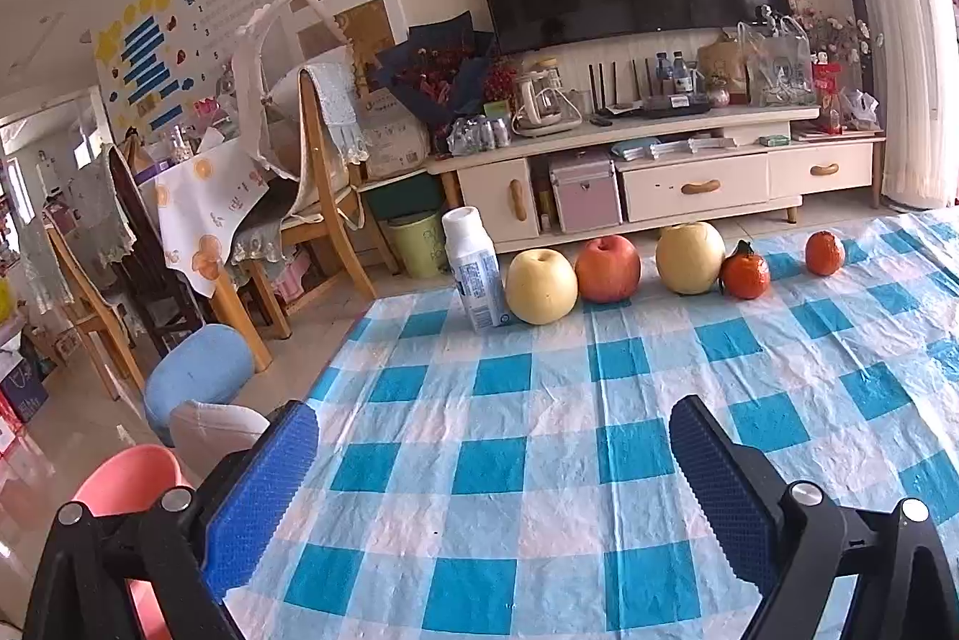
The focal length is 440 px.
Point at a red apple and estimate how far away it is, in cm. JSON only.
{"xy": [607, 268], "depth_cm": 46.7}
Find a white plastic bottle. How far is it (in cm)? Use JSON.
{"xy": [474, 268], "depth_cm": 46.8}
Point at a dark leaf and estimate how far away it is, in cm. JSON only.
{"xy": [745, 248], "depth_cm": 42.4}
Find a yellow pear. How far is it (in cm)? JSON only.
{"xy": [540, 286], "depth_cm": 45.7}
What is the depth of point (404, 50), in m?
1.484
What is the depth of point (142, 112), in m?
1.787
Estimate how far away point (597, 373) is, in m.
0.396
